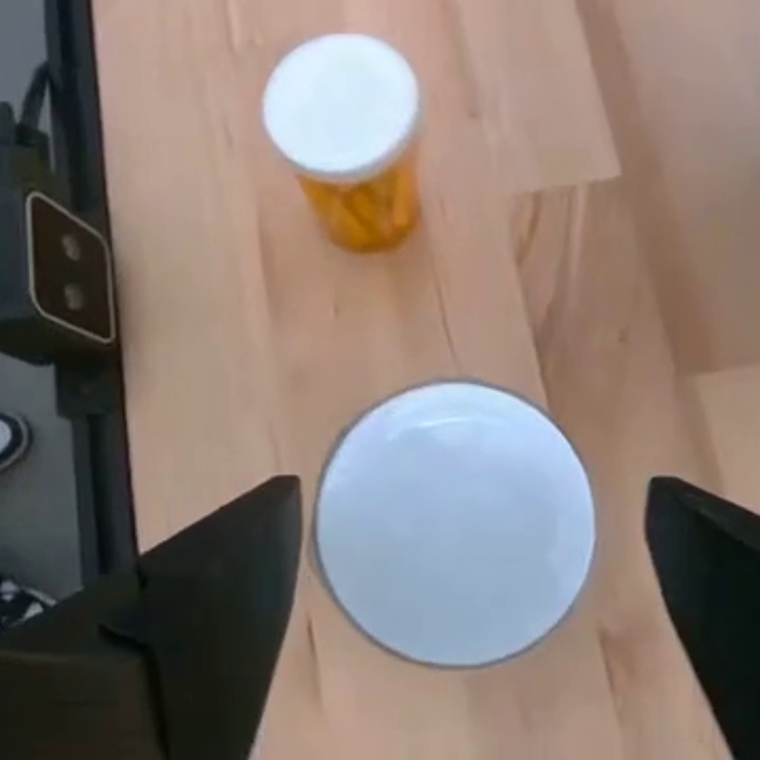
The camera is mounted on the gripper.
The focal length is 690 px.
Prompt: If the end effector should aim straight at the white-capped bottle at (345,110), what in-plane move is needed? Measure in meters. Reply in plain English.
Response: You point straight at the white-capped bottle at (345,110) after moving 0.032 m left and 0.060 m up.

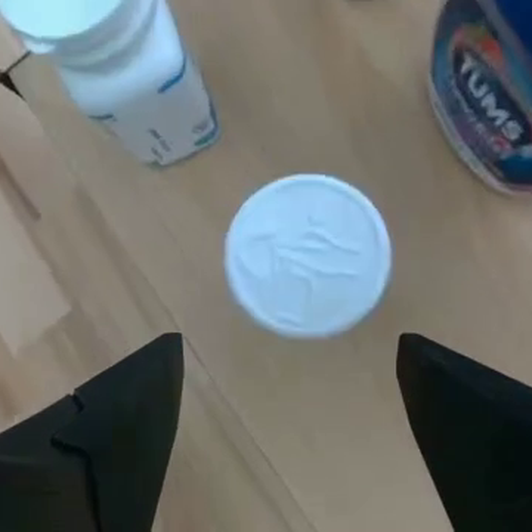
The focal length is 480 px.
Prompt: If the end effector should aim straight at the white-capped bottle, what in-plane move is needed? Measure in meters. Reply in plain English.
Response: You point straight at the white-capped bottle after moving 0.002 m right and 0.020 m up.

